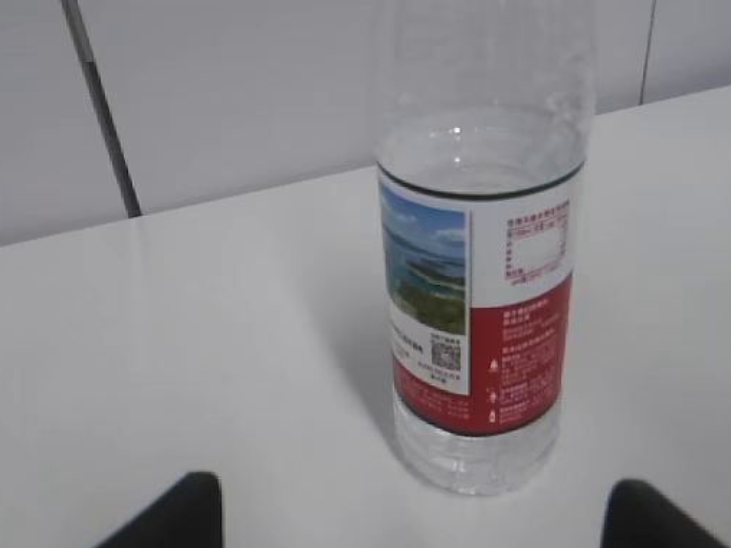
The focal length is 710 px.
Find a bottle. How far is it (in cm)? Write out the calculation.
Position in the image: (478, 259)
Edges: (384, 247), (573, 247)
Size in the image = 573 - 384 = 189 px
Actual size ≈ 5.5 cm
Depth = focal length × actual size / size in the image = 710 × 5.5 / 189 = 20.7 cm
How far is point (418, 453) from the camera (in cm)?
25.1
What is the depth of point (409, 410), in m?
0.241
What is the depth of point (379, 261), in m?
0.389
